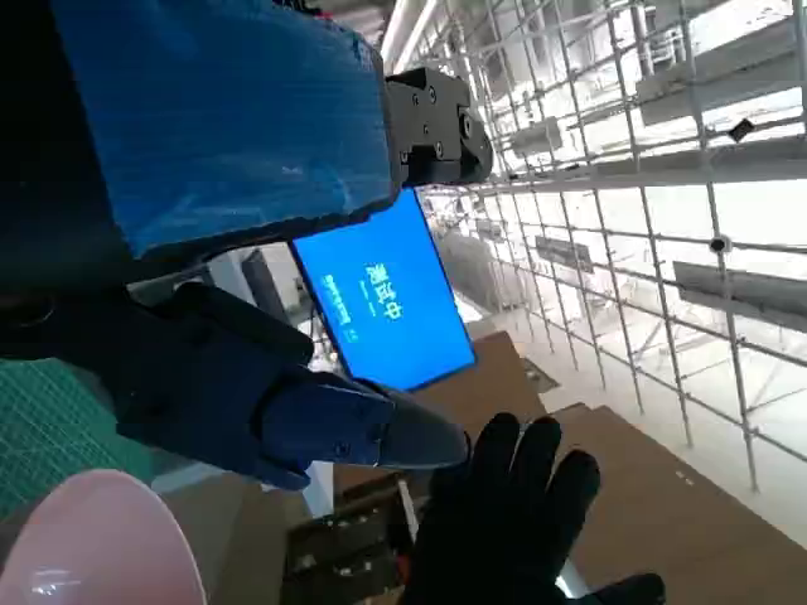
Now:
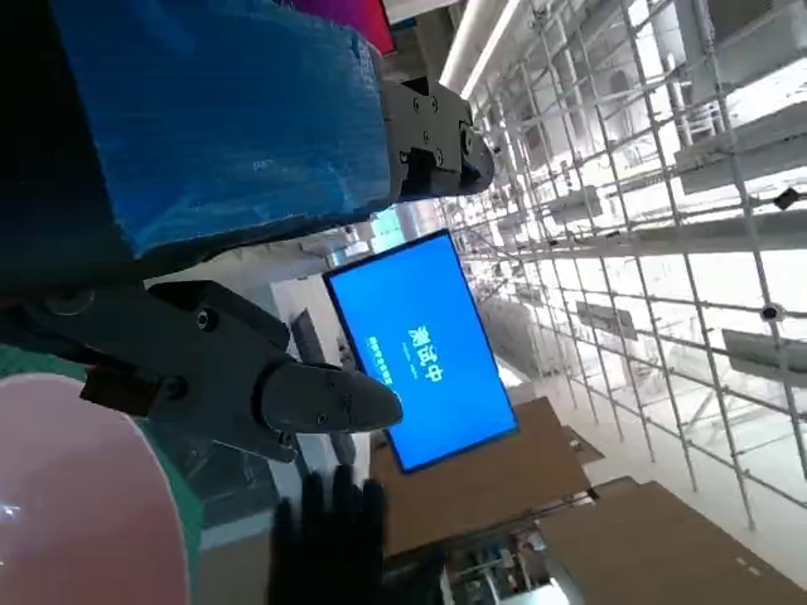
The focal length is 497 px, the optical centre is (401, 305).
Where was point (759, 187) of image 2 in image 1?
[716, 118]
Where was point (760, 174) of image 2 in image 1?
[718, 105]
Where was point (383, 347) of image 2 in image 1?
[340, 285]
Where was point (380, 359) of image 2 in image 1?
[337, 298]
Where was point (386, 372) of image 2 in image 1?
[343, 310]
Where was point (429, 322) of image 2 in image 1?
[387, 260]
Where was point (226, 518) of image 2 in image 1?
[188, 461]
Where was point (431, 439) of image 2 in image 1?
[392, 376]
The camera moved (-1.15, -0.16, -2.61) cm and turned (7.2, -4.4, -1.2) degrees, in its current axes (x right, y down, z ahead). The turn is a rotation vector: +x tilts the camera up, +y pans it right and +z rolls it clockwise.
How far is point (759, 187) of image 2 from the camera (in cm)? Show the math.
Match in image 1: (716, 118)
Lens distortion: small
Without the rotation = (716, 118) rotated by (-7.2, 4.4, 1.2) degrees = (762, 186)
Parallax in x = 762 - 759 = 3 px, too small to triangulate
Estimated depth ≈ 260.6 cm
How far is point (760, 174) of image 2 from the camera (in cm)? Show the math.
Match in image 1: (718, 105)
Lens distortion: small
Without the rotation = (718, 105) rotated by (-7.2, 4.4, 1.2) degrees = (763, 173)
Parallax in x = 763 - 760 = 3 px, too small to triangulate
Estimated depth ≈ 251.4 cm
